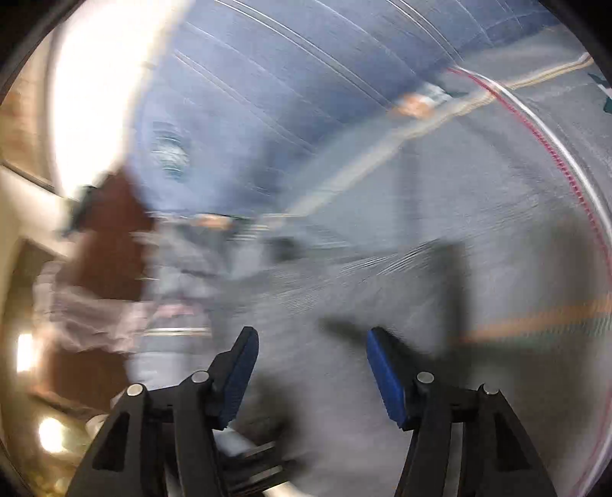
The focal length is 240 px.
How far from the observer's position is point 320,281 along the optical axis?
0.228 m

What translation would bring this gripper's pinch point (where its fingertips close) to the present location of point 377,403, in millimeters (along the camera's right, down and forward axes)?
(49, 64, 18)

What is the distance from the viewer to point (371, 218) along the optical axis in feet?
0.679

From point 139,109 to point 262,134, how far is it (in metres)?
0.384

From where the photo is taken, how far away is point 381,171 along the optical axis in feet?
0.724

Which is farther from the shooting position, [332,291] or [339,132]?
[339,132]

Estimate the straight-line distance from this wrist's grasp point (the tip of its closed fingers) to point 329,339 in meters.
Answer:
0.076

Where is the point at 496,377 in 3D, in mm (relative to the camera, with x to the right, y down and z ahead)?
(107, 63, 92)

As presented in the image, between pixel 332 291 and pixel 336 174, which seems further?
pixel 336 174

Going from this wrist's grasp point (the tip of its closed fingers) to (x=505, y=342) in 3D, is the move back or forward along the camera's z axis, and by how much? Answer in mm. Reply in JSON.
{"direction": "back", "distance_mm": 35}

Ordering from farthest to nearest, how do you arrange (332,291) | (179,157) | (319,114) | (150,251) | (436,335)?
1. (150,251)
2. (179,157)
3. (319,114)
4. (332,291)
5. (436,335)

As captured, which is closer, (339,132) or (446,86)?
(446,86)

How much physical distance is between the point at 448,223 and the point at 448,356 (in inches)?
3.60

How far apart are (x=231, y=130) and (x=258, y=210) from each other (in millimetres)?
182

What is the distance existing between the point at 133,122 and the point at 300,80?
0.485 m

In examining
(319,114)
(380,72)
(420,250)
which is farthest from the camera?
(319,114)

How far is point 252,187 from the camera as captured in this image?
1.628 ft

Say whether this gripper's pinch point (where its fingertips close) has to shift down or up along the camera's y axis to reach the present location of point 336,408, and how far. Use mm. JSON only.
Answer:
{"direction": "down", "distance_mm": 82}

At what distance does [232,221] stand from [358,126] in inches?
15.77

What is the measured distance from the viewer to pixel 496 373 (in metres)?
0.093

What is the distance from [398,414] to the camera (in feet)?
0.218

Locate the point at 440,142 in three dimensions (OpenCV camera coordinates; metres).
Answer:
(0.121, -0.116, 0.170)

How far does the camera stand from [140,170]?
527 mm

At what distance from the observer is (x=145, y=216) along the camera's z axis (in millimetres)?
672

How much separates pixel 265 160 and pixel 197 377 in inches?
17.49

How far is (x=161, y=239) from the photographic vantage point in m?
0.617

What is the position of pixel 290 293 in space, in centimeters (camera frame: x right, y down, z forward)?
(-2.1, 2.9, 25.9)
